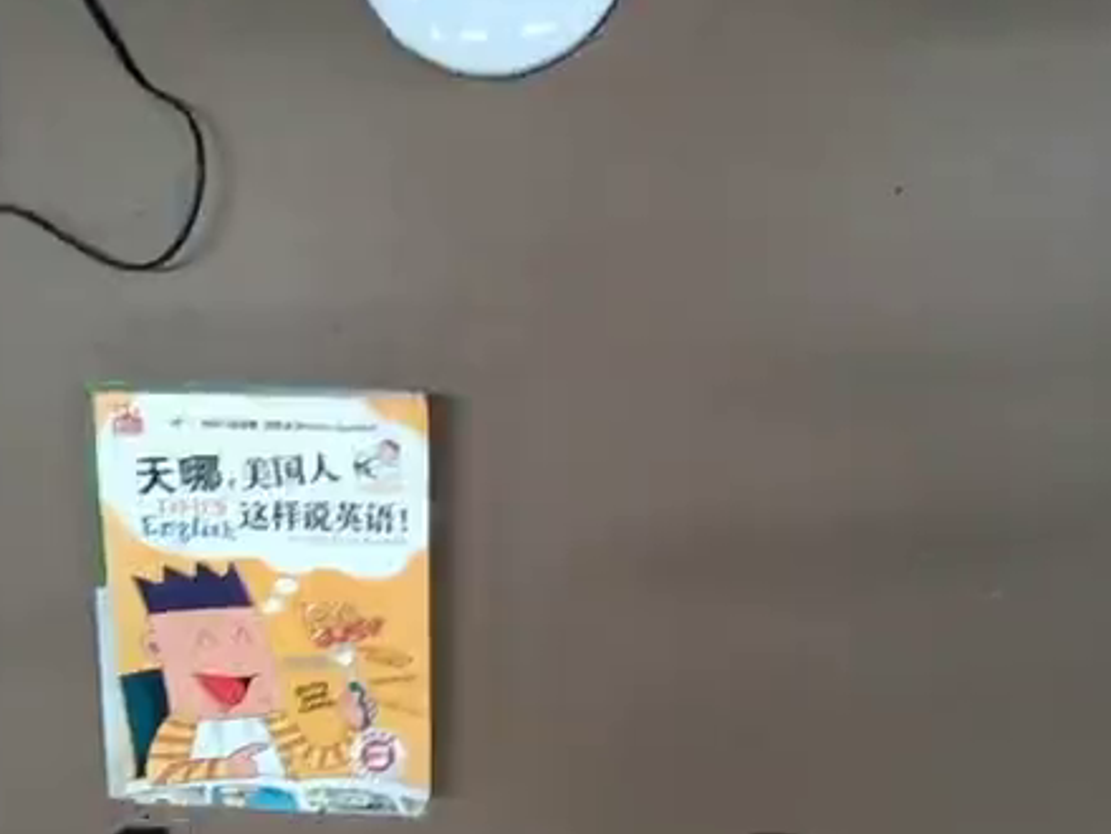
What does the orange-yellow book measure across?
(a) 183mm
(b) 113mm
=> a
Can you tell how far the orange-yellow book is from the camera?
(a) 316mm
(b) 530mm
=> b
